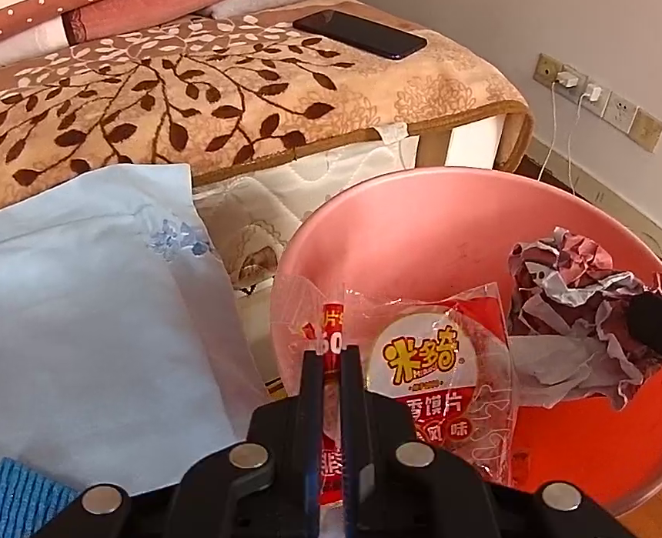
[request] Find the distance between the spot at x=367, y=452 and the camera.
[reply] around 8.2 cm
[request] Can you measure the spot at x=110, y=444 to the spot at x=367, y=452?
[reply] around 15.0 cm
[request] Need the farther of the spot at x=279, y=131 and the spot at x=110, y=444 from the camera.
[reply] the spot at x=279, y=131
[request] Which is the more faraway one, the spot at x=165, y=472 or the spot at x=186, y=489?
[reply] the spot at x=165, y=472
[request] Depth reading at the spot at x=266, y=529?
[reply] around 6.7 cm
